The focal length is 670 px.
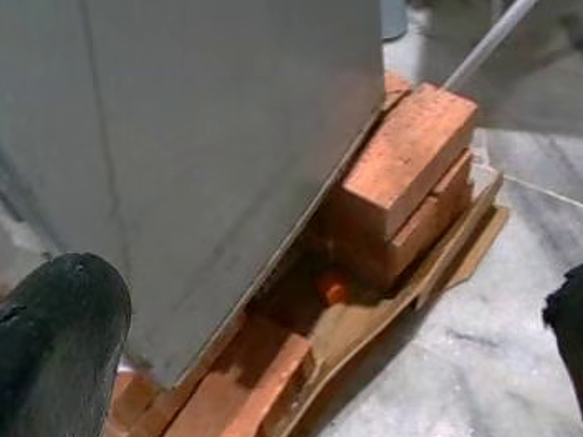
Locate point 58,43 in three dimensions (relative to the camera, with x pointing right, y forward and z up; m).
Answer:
(-0.135, 0.393, 0.100)

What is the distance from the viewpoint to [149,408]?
741 mm

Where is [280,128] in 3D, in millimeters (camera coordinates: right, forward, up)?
(-11, 642, 85)

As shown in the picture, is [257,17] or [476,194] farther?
[476,194]

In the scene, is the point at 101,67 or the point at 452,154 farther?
the point at 452,154

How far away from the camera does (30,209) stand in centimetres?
43.2

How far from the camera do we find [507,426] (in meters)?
0.785

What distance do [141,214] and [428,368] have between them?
18.98 inches

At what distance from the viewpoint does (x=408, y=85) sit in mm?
876

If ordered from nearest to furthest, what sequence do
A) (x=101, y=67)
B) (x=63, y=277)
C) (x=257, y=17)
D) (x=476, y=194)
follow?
(x=63, y=277)
(x=101, y=67)
(x=257, y=17)
(x=476, y=194)

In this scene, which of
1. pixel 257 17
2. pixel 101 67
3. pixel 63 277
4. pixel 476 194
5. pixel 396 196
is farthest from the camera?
pixel 476 194

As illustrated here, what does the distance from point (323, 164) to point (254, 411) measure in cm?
29.6

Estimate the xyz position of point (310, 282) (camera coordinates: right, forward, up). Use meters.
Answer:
(0.025, 0.912, -0.088)

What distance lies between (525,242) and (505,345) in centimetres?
16.1

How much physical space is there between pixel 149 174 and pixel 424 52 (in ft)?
2.650

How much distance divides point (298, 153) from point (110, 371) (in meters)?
0.601

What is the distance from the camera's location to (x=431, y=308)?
2.912ft

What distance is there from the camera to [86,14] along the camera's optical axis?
1.322 ft

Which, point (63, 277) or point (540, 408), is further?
point (540, 408)

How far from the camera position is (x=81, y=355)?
0.082m

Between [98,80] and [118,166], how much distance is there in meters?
0.065

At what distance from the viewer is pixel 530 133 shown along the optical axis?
1043 mm

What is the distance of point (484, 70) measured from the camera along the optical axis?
1143 mm
